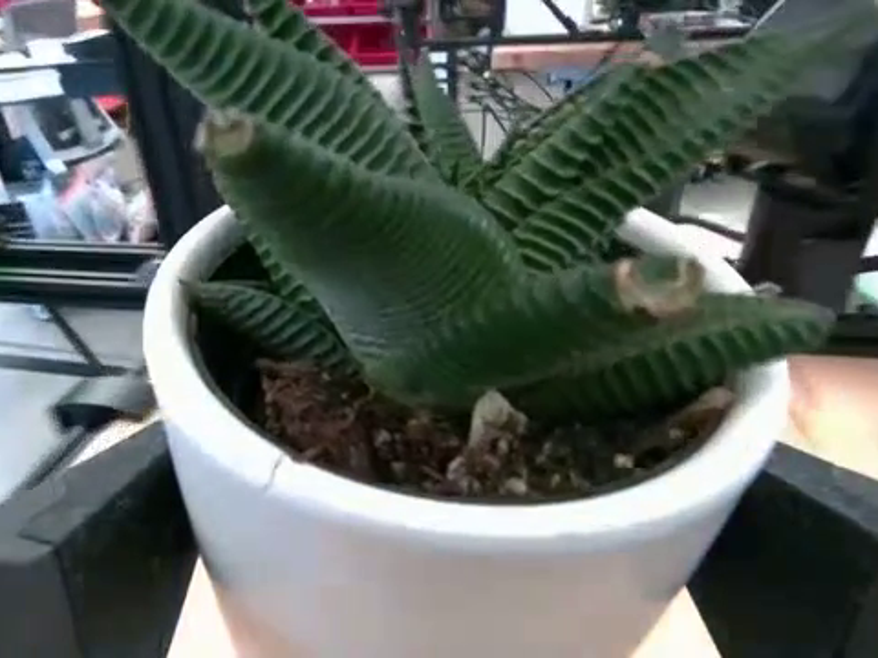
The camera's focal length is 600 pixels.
How much distance separates the camera from the white pot near x=363, y=573? Reply in plain English.
The white pot near x=363, y=573 appears at a camera distance of 5.9 centimetres.
To center the gripper on the white pot near x=363, y=573, go left or right? Reply in plain English.
The lateral correction needed for the white pot near x=363, y=573 is to the left.
